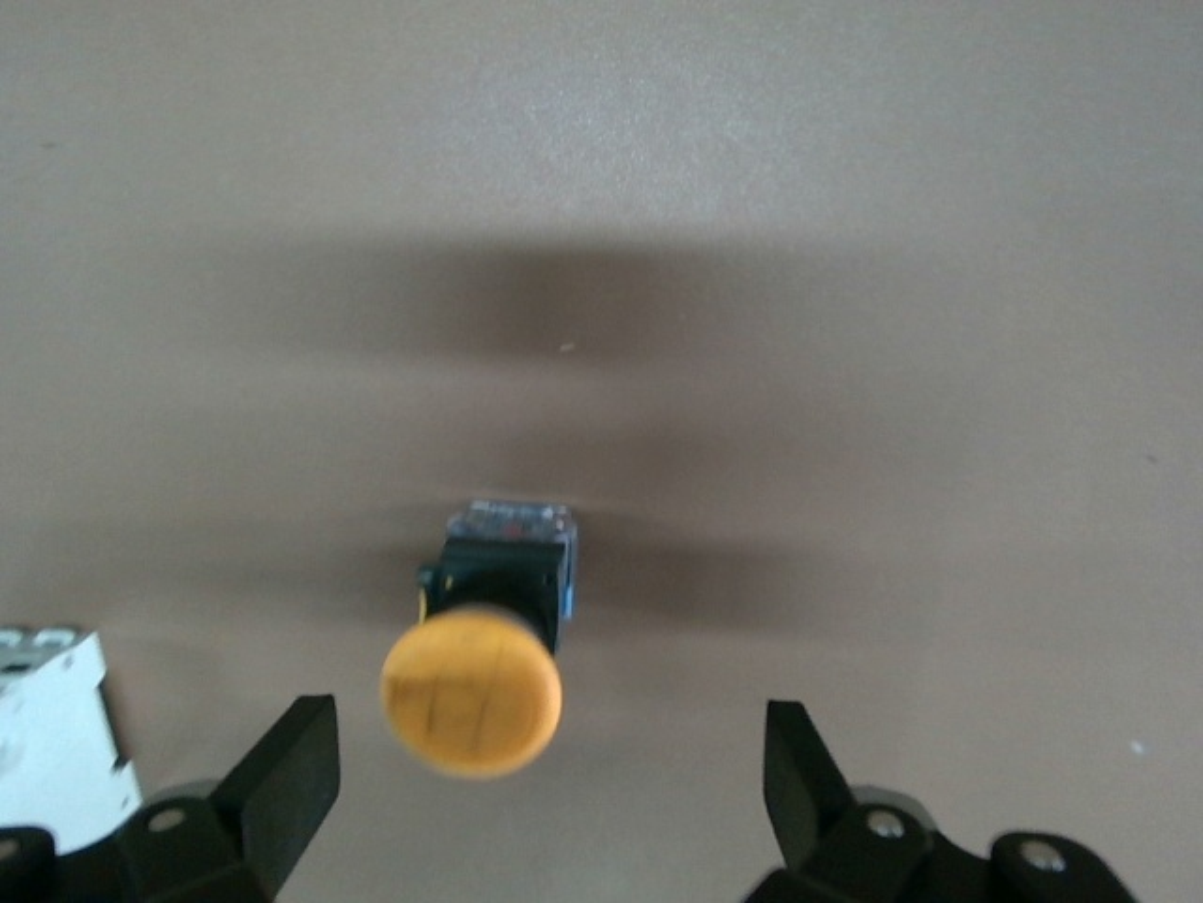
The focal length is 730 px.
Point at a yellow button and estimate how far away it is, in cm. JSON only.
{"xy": [470, 681], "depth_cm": 14.9}
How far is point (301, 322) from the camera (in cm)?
20.4
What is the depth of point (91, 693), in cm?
23.0
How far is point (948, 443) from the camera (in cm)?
21.4
